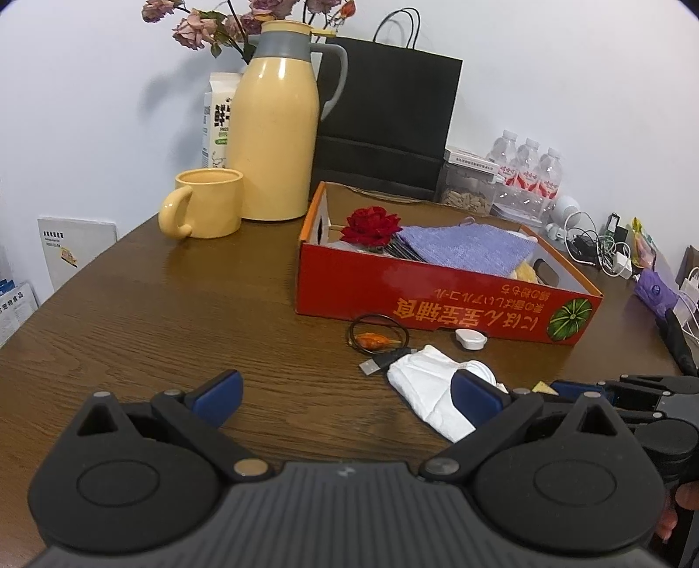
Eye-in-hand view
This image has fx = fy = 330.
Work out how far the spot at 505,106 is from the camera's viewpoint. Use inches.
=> 22.9 in
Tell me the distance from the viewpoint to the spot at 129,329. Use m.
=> 0.236 m
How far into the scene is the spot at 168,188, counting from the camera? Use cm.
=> 70.9 cm
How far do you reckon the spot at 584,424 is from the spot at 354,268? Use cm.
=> 21.0 cm
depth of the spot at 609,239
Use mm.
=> 666 mm
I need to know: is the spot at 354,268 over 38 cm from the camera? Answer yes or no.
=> no
